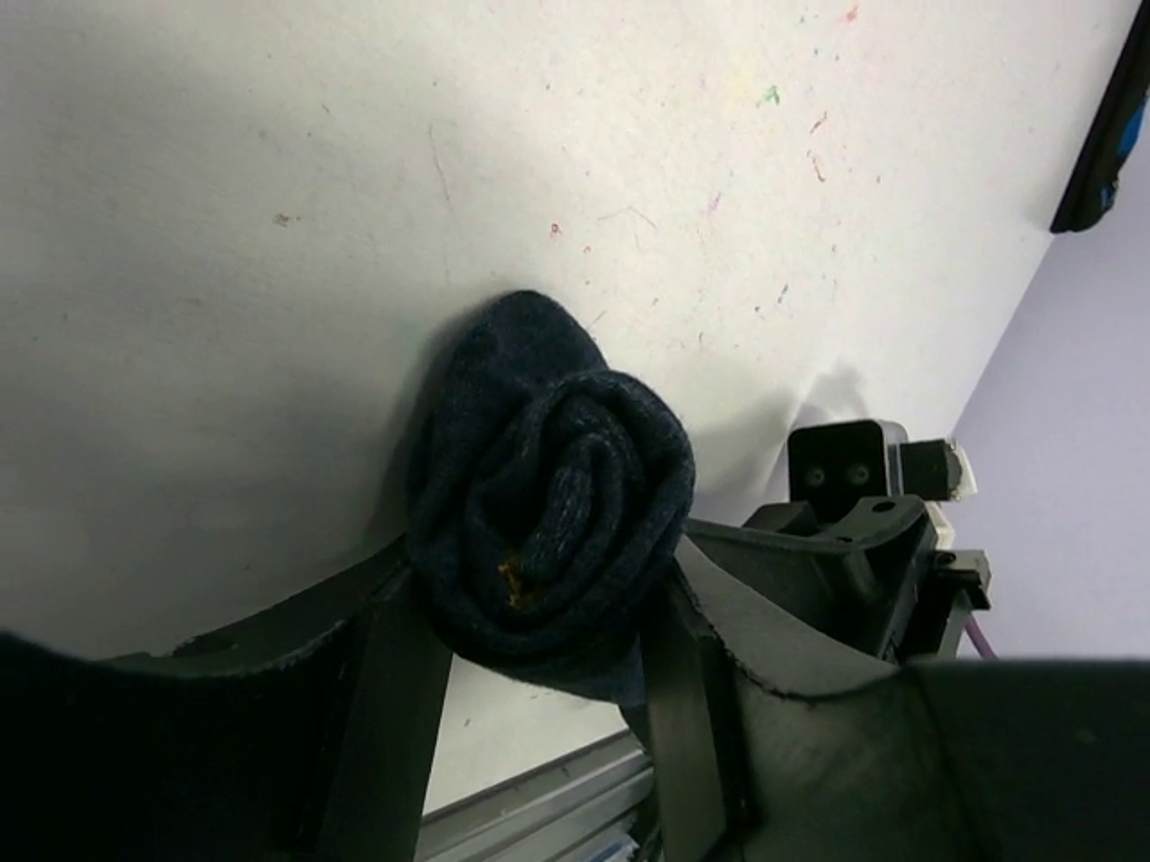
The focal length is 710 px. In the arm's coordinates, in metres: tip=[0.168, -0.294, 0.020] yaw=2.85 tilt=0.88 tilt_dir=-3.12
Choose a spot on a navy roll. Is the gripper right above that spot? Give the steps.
Navy roll: pixel (552, 471)
Going straight down, the gripper lands at: (493, 487)
Gap right in the image ~ -0.015 m, ignoring height (the point only appears right of the landing spot because of the viewpoint)
Gap up in the image ~ 0.031 m
Image right, in the arm's axes = (cos(yaw), sin(yaw)) = (cos(2.85), sin(2.85)) = (-0.958, 0.287)
Image up, in the arm's axes = (-sin(yaw), cos(yaw)) = (-0.287, -0.958)
Move = gap right * image right + gap up * image up = -0.015 * (-0.958, 0.287) + 0.031 * (-0.287, -0.958) = (0.005, -0.034) m
Target = tip + move = (0.168, -0.294) + (0.005, -0.034) = (0.173, -0.328) m
Distance to move = sqrt(0.005**2 + (-0.034)**2) = 0.034 m
Lined up (within 0.02 m)? 0.034 >= 0.02, so no
